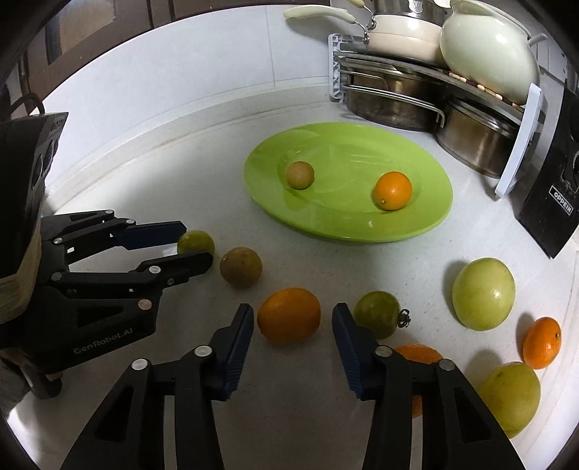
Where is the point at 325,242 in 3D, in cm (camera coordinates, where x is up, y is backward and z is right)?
(0.5, -17.4, 2.6)

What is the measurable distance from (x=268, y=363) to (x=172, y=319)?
0.08 metres

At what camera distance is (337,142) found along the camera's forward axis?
27.0 cm

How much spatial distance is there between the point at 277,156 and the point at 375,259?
0.534 feet

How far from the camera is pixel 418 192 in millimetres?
191

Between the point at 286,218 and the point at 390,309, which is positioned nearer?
the point at 390,309

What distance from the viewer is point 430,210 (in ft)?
0.54

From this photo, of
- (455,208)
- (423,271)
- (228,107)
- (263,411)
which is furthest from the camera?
(228,107)

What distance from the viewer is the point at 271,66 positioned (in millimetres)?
339

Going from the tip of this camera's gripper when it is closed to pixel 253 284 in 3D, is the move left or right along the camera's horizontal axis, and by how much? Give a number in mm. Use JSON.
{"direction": "left", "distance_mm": 29}

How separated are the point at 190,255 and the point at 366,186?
0.17 m

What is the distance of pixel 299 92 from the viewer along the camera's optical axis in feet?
1.28

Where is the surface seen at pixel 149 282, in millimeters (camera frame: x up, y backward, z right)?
(-18, -99, -75)

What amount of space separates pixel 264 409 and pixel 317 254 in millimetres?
114

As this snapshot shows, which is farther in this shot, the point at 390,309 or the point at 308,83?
the point at 308,83

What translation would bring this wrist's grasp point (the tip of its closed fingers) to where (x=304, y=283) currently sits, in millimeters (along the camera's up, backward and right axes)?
(12, -24, 7)

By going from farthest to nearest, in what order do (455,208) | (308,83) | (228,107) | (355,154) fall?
(308,83), (228,107), (355,154), (455,208)

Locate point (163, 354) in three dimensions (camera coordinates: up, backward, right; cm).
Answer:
(-7.4, -12.3, -9.0)

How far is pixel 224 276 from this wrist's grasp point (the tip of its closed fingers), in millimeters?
51

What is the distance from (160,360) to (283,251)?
4.89 inches

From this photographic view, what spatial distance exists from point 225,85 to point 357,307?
17.61 inches

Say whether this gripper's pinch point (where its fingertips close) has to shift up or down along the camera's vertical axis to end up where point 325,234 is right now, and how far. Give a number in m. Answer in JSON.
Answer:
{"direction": "up", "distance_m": 0.046}

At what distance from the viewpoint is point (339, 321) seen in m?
0.10

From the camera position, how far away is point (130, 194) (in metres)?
0.26

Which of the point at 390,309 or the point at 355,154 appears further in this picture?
the point at 355,154

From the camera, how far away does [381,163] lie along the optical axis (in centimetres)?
23.7

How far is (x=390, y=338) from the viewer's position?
12.2 cm
